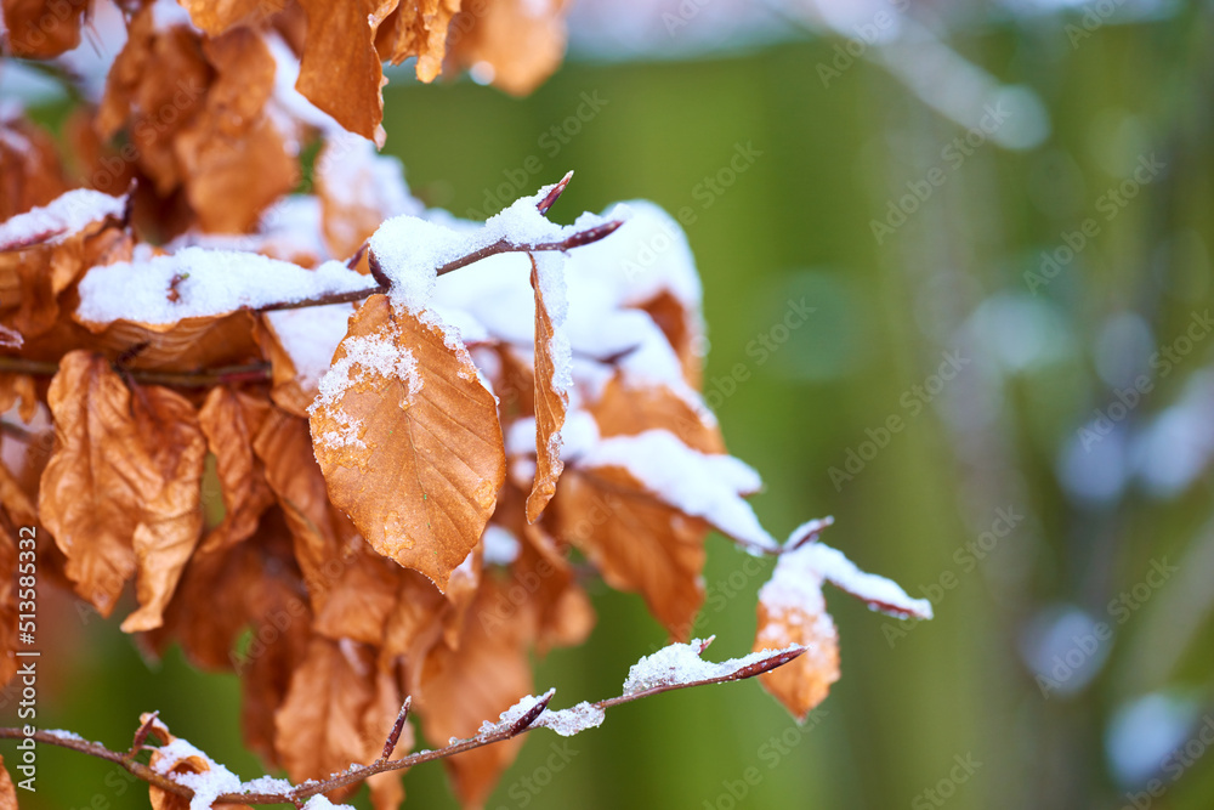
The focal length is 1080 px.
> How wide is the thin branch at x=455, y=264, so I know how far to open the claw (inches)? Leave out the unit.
0.1
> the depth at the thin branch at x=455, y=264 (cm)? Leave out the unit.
23.5
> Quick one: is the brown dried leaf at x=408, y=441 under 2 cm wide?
No.
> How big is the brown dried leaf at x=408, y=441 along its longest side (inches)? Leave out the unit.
2.6
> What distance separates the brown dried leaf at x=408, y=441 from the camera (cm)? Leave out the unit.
23.9
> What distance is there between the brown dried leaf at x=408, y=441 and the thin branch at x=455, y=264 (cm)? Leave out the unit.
4.0
